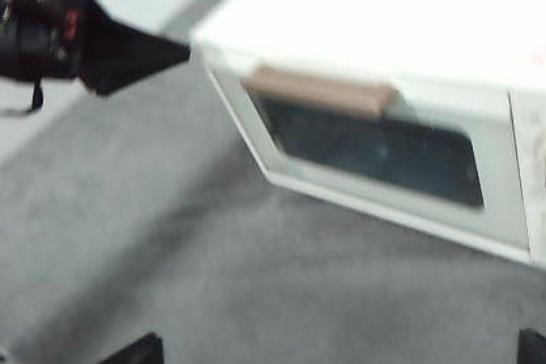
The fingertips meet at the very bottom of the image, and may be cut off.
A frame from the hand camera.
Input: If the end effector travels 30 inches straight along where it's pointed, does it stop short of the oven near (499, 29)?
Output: no
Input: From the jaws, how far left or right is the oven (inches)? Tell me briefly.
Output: I'd say 4.1 inches right.
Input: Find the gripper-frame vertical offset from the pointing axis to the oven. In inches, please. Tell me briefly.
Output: It's 1.7 inches up.
